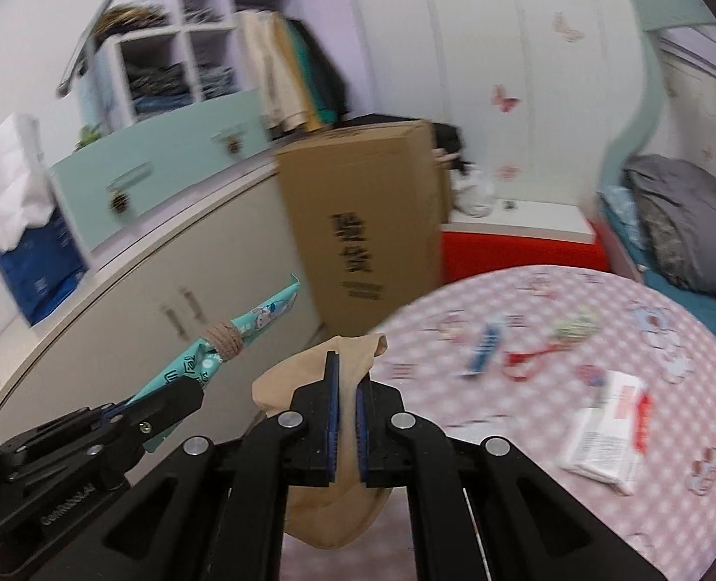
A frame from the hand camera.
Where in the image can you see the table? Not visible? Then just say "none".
(550, 417)
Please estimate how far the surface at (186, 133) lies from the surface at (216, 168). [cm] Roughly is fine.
Approx. 15 centimetres
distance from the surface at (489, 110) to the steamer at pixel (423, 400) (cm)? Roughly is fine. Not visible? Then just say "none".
none
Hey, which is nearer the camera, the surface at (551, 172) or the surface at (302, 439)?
The surface at (302, 439)
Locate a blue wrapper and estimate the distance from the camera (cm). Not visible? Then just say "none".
(486, 349), 29 centimetres
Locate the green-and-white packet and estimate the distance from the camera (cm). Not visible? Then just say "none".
(574, 324), 28 centimetres
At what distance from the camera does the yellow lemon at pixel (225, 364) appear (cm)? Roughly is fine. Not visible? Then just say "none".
none
